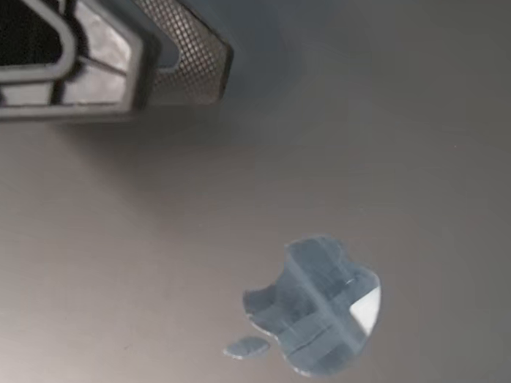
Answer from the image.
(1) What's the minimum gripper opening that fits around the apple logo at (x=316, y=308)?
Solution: 2.5 cm
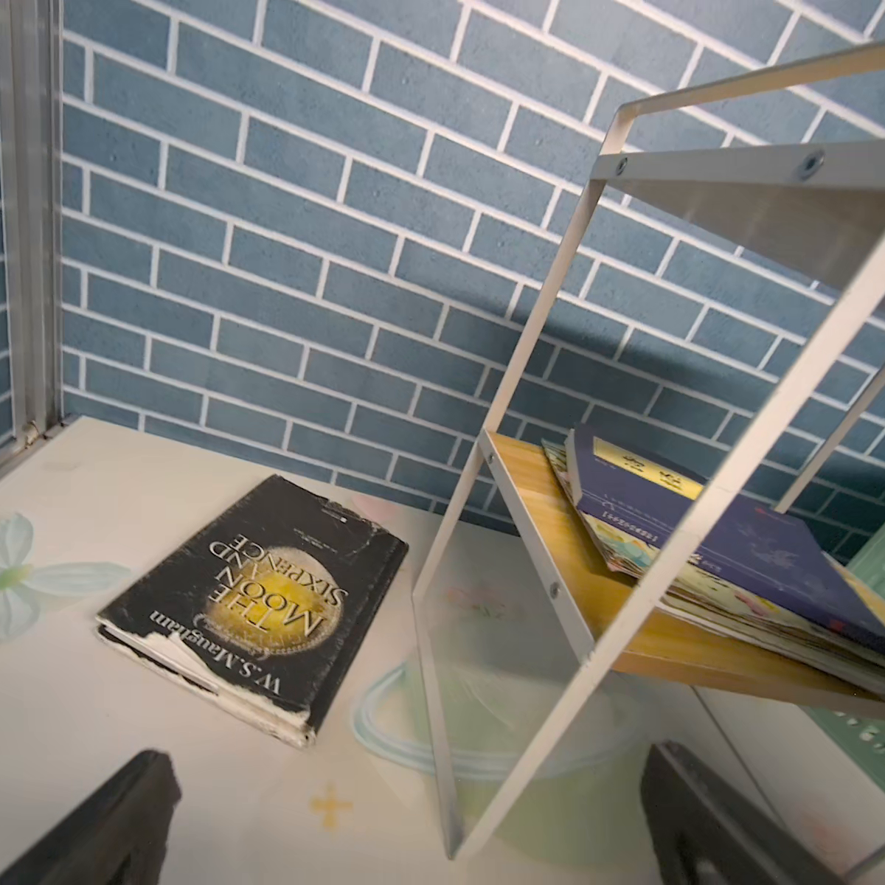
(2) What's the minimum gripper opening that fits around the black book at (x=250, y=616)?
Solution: 14.9 cm
